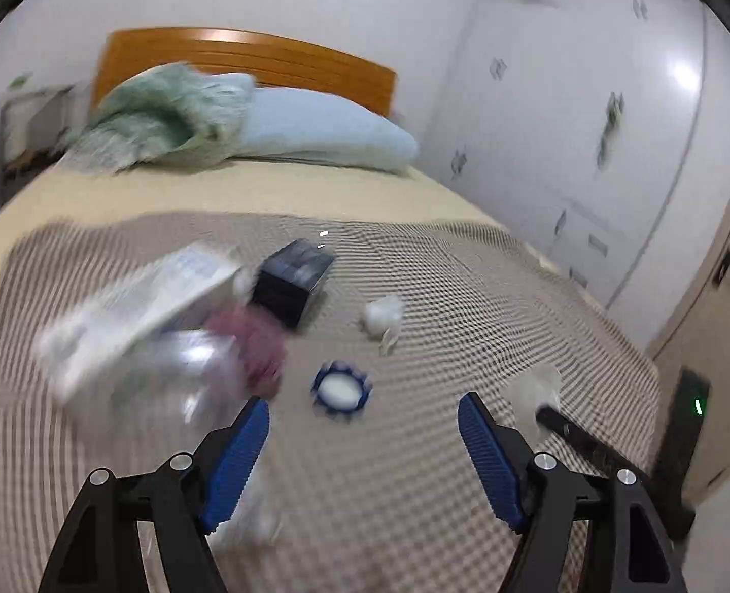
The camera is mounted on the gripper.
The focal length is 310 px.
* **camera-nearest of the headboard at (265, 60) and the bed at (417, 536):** bed
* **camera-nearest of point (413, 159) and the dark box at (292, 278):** dark box at (292, 278)
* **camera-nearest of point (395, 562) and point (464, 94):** point (395, 562)
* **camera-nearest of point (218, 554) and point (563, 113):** point (218, 554)
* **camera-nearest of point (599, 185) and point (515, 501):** point (515, 501)
